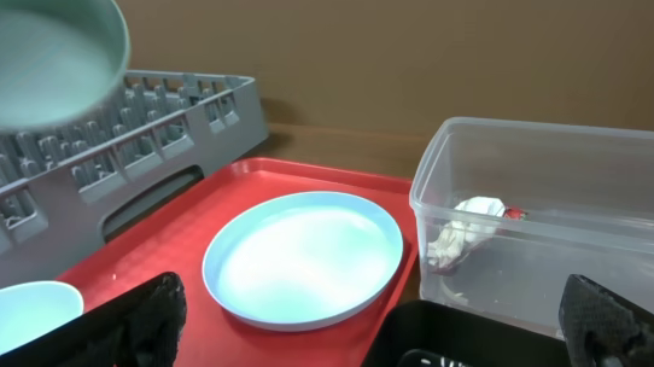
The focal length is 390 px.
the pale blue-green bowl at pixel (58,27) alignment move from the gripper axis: left 25.0 centimeters, up 3.1 centimeters
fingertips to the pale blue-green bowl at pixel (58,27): 35.1 centimeters
